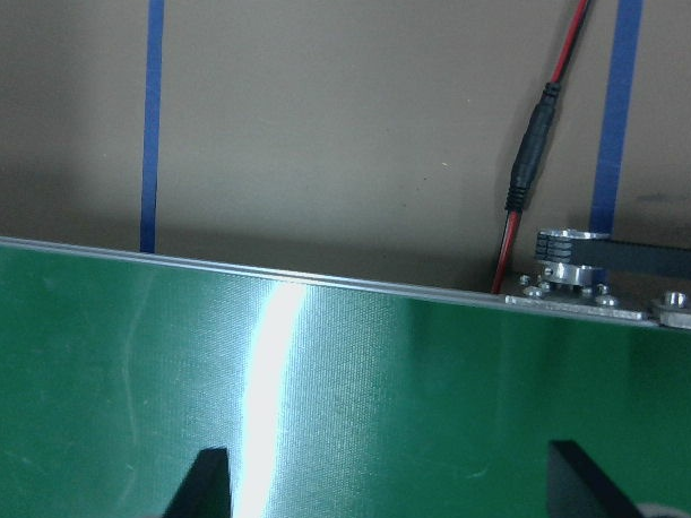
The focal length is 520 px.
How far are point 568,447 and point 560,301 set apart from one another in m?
0.060

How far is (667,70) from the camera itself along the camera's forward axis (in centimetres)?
22.3

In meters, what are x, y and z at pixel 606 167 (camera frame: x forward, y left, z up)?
(0.233, -0.117, 0.041)

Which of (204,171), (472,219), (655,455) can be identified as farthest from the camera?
(204,171)

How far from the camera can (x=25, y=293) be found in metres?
0.252

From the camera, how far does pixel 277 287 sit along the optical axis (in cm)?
21.3

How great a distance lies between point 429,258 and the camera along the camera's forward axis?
25.9 cm

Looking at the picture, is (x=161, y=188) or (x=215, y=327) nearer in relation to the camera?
(x=215, y=327)

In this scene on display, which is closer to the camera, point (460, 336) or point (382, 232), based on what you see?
point (460, 336)

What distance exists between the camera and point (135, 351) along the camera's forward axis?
0.238 meters

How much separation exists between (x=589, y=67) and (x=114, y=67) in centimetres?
25.4

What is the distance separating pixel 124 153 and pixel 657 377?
0.287 m

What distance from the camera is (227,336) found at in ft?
0.731

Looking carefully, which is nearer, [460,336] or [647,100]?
[460,336]

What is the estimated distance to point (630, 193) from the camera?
23.1cm

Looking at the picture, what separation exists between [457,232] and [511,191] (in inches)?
1.26

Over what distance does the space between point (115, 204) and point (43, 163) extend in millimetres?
59

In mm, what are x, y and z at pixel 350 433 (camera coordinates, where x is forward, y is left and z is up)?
(211, -2, -71)

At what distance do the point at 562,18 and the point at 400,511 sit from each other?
22.3 centimetres

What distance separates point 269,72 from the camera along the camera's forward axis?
0.906 feet

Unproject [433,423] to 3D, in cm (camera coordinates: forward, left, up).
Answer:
(20.1, -3.4, -6.3)

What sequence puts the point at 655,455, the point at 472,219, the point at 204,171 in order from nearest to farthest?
1. the point at 655,455
2. the point at 472,219
3. the point at 204,171

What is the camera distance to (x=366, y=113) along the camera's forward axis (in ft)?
0.862
